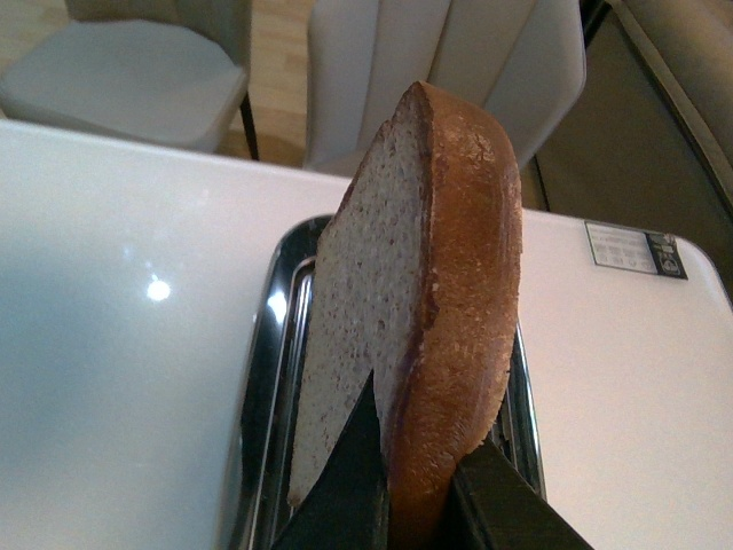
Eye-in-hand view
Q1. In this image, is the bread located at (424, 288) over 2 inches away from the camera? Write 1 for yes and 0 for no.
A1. 1

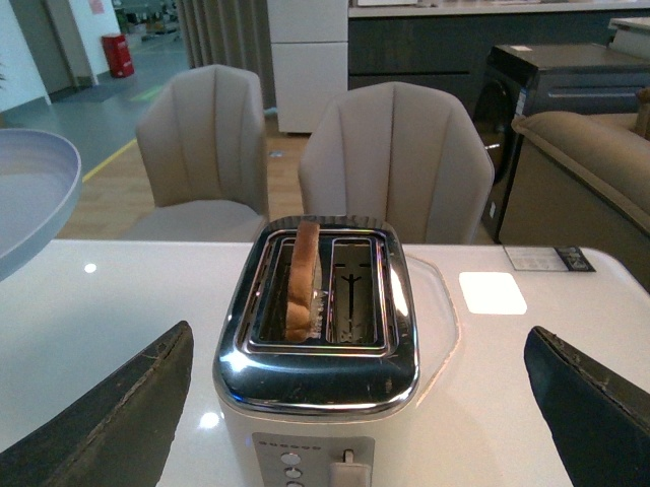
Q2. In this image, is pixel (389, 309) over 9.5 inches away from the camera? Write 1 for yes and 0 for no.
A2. 1

